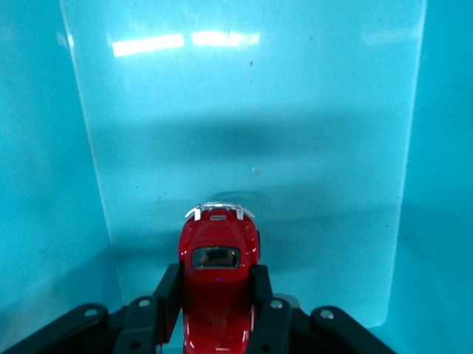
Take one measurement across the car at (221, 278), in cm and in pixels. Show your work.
Actual size ≈ 3.4 cm
Endpoints: (183, 278), (249, 278)
Size in the image = 249 − 183 = 66 px
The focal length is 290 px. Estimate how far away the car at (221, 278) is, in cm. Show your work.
Depth = focal length × actual size ÷ size in the image = 290 × 3.4 ÷ 66 = 14.9 cm
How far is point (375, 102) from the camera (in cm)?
19.4
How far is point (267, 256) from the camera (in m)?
0.221
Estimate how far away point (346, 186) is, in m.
0.210
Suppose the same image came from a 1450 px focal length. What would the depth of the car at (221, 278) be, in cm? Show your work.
Depth = focal length × actual size ÷ size in the image = 1450 × 3.4 ÷ 66 = 74.7 cm
